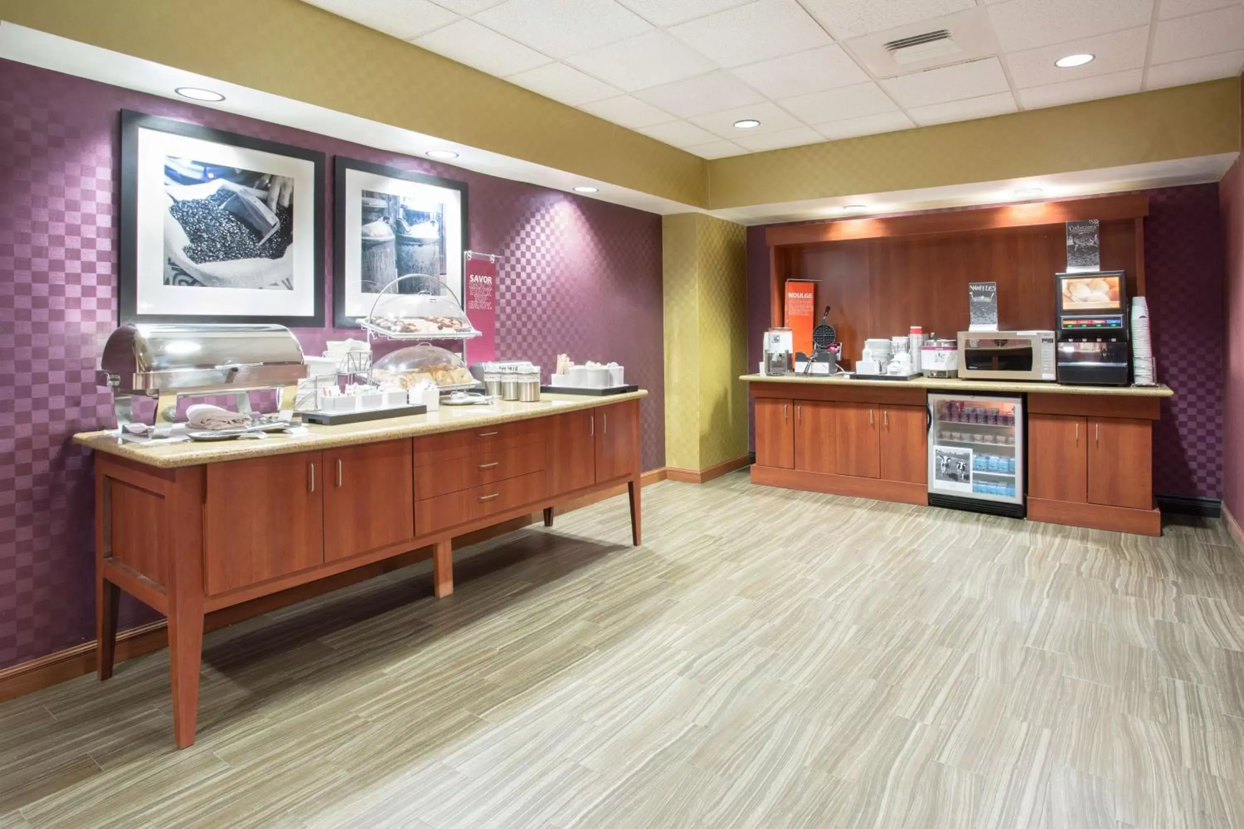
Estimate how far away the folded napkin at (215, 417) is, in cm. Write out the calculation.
Edges: (186, 415), (251, 420)
Real span ≈ 26.3 cm
Span in the image = sqrt((251 - 186)^2 + (420 - 415)^2) = 65 px
Focal length ≈ 730 px
Distance from the camera = focal length * real span / span in the image = 730 * 26.3 / 65 = 295.4 cm
